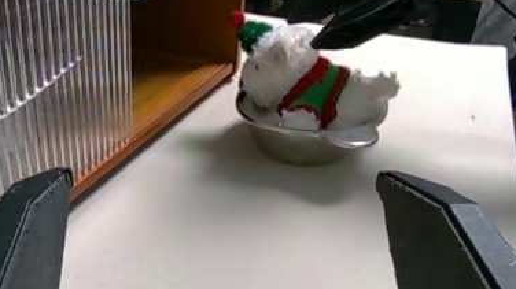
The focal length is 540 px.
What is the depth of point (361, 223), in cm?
35.7
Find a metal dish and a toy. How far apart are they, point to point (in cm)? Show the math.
Metal dish: pixel (292, 145), depth: about 40.6 cm
Toy: pixel (314, 93), depth: about 42.7 cm
Difference across the image: about 4.7 cm
Depth difference = 42.7 - 40.6 = 2.1 cm
Distance = sqrt(difference across the image^2 + depth difference^2) = sqrt(4.7^2 + 2.1^2) = 5.1 cm
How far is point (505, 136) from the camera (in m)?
0.484
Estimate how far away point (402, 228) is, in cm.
10.0
